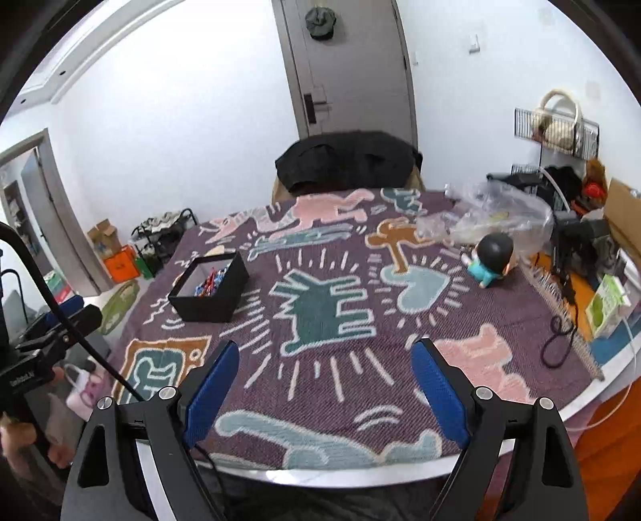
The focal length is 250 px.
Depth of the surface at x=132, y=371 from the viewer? 29.4 centimeters.
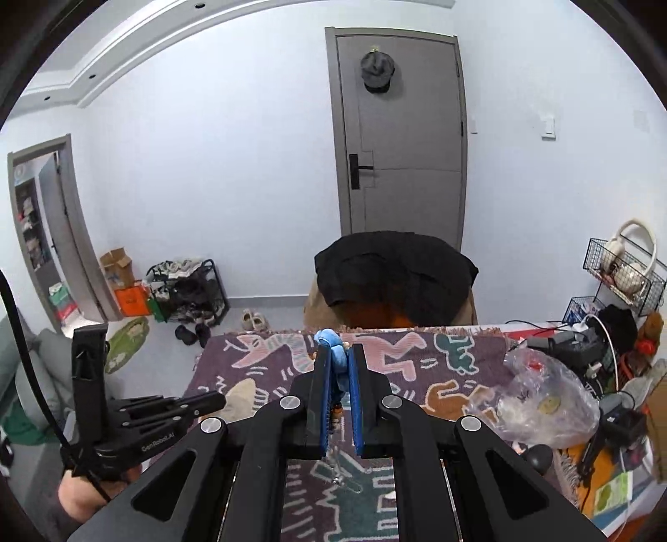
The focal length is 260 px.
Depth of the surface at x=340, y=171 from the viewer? 151.4 centimeters.
